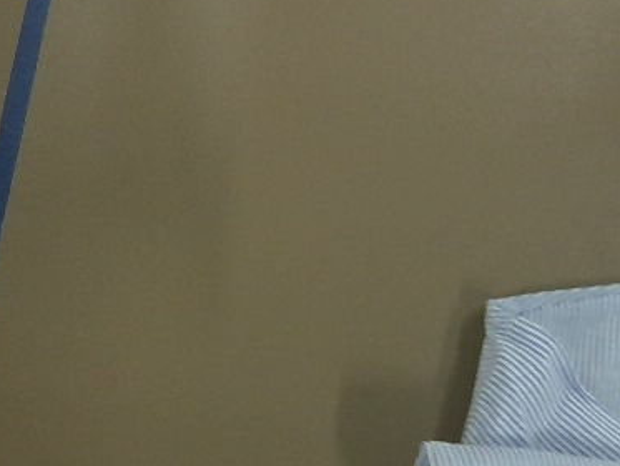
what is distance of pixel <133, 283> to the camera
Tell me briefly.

Around 313 mm.

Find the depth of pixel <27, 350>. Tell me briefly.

Somewhere near 303 mm.

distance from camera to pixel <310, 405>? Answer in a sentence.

I'd estimate 306 mm.

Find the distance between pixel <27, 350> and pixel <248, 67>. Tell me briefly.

roughly 150 mm

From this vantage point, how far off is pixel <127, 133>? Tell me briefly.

328 mm.

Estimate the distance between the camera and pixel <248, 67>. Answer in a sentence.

I'd estimate 340 mm.

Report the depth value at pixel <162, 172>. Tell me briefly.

Approximately 325 mm.

